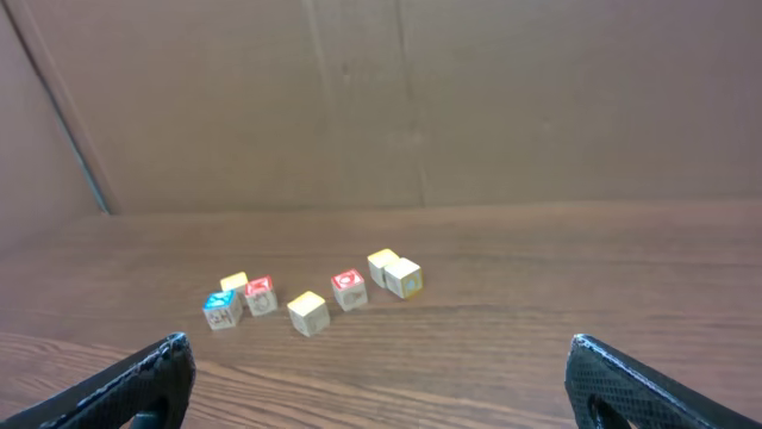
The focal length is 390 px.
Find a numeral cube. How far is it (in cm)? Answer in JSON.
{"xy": [260, 293], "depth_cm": 43.9}
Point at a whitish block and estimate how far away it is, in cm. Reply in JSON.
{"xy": [223, 308], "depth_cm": 42.7}
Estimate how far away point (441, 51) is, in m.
0.55
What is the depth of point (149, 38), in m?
0.71
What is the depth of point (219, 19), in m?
0.65
